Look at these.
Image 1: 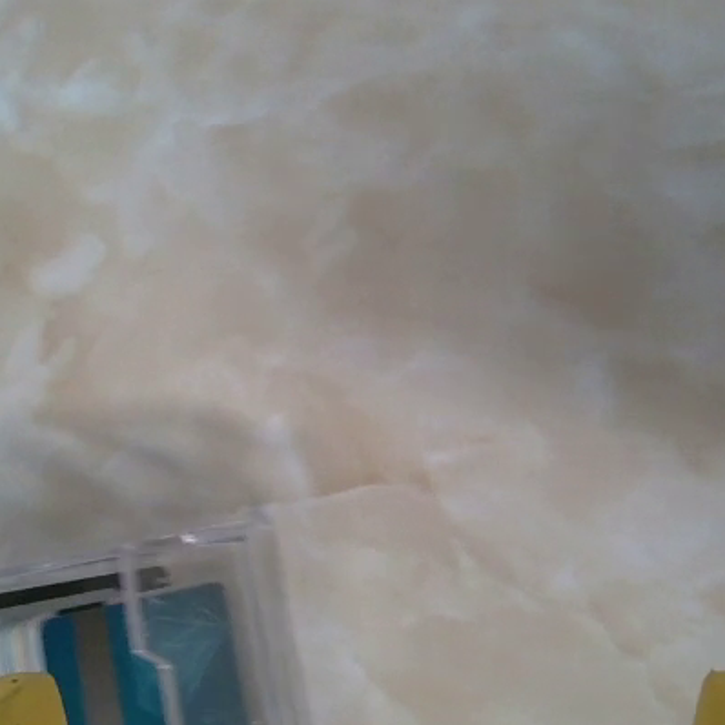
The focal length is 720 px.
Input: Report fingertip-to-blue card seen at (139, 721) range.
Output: ~8.3 centimetres
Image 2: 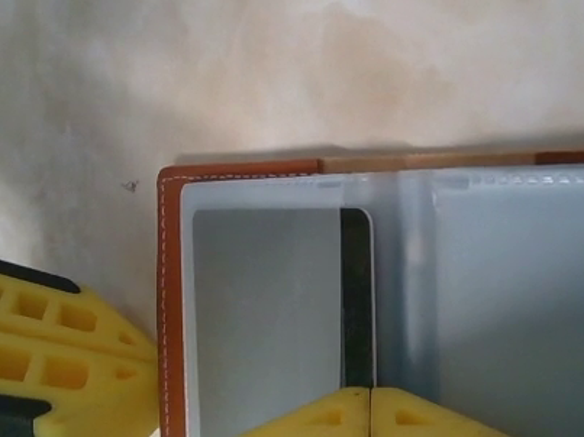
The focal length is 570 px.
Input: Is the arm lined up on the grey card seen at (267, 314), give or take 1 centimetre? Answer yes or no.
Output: no
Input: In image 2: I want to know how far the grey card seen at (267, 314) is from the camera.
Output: ~11.7 centimetres
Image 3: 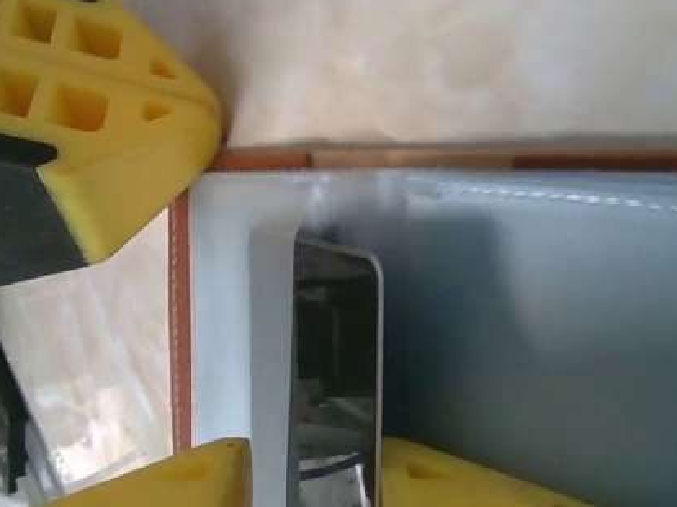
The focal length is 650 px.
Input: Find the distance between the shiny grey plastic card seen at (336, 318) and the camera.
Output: ~9.4 centimetres
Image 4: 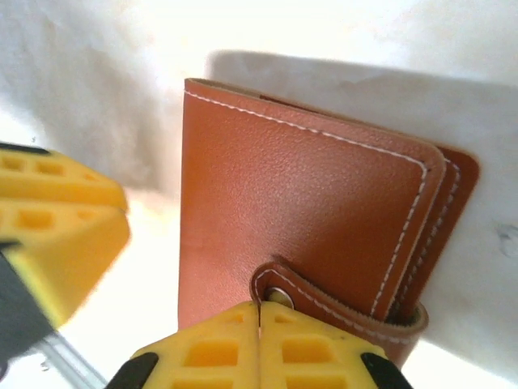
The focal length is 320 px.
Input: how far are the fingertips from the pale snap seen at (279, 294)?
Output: ~0.9 centimetres
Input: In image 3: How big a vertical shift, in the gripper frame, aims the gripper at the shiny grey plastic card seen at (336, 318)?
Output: up 2.0 centimetres
